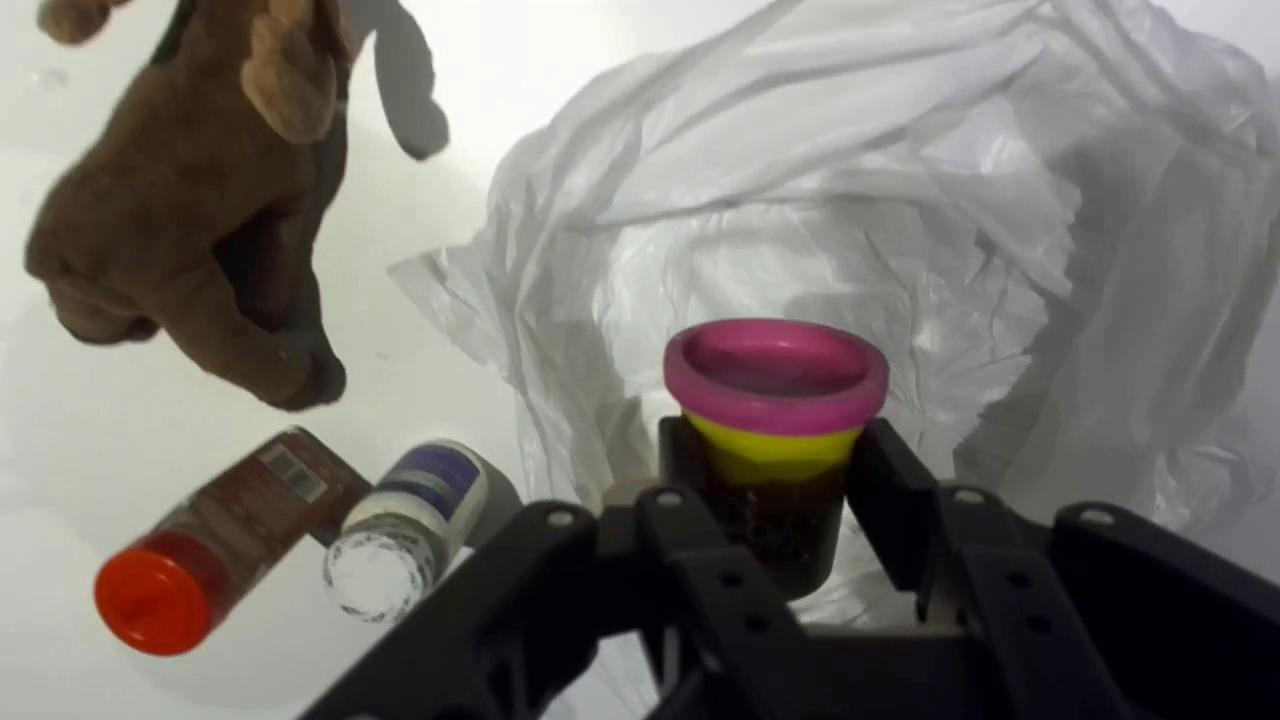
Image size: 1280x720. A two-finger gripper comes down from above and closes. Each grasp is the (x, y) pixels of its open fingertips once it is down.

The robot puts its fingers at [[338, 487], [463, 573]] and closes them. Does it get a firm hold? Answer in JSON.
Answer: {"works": true}

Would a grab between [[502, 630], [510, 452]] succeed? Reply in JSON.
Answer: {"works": false, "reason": "misses"}

